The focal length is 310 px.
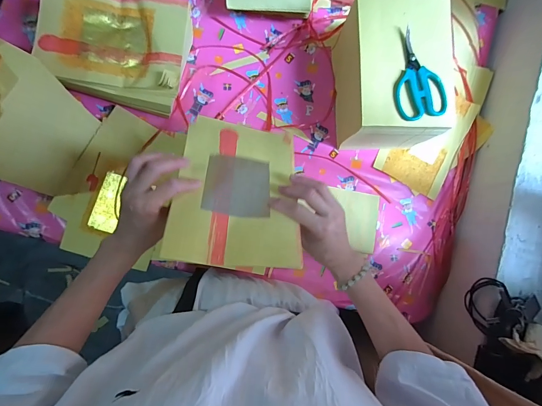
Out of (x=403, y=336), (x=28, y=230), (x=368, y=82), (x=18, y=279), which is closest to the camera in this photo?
(x=403, y=336)

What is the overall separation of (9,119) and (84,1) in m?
0.244

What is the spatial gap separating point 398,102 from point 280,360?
42.1cm

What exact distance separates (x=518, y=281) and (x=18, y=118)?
0.827 meters

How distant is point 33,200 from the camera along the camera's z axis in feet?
1.938

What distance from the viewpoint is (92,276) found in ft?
1.254

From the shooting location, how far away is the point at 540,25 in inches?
22.92

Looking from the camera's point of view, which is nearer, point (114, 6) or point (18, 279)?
point (114, 6)

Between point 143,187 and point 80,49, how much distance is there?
319mm

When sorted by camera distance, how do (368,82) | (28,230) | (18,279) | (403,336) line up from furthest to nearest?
1. (18,279)
2. (28,230)
3. (368,82)
4. (403,336)

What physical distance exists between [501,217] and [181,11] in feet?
2.217

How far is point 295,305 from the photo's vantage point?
474 millimetres

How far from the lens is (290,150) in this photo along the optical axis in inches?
18.91

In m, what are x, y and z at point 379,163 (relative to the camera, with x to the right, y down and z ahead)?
(0.235, -0.086, 0.651)

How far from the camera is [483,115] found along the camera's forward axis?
67.1 cm

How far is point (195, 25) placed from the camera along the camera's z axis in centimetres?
62.7

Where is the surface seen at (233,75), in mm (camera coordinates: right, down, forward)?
(-76, -262, 633)

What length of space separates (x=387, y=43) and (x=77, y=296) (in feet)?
1.892

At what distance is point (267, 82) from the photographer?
2.100 ft

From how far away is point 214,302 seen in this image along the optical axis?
1.455ft

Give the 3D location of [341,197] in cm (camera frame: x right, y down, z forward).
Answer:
(13.5, -1.1, 57.7)

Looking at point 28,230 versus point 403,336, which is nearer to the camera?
point 403,336

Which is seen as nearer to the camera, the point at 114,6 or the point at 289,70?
the point at 114,6
